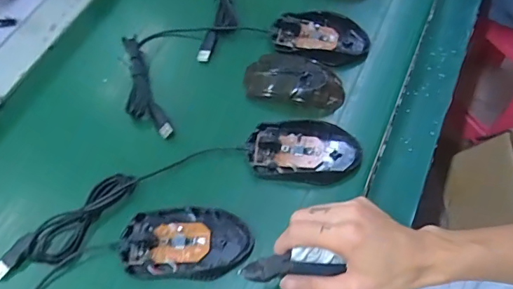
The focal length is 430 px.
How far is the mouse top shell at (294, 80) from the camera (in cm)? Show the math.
Endpoints: (245, 73), (345, 96)
True size ≈ 11.3 cm
Size in pixels = √((345 - 245)² + (96 - 73)²) = 103 px
Depth = focal length × true size / size in pixels = 430 × 11.3 / 103 = 47.2 cm
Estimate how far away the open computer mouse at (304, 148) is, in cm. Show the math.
Endpoints: (247, 145), (362, 156)
True size ≈ 11.8 cm
Size in pixels = √((362 - 247)² + (156 - 145)²) = 116 px
Depth = focal length × true size / size in pixels = 430 × 11.8 / 116 = 43.7 cm
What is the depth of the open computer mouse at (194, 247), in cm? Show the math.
Endpoints: (118, 244), (253, 244)
True size ≈ 12.1 cm
Size in pixels = 253 - 118 = 135 px
Depth = focal length × true size / size in pixels = 430 × 12.1 / 135 = 38.5 cm
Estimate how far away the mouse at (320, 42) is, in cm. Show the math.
Endpoints: (273, 23), (369, 51)
True size ≈ 11.6 cm
Size in pixels = √((369 - 273)² + (51 - 23)²) = 100 px
Depth = focal length × true size / size in pixels = 430 × 11.6 / 100 = 49.9 cm
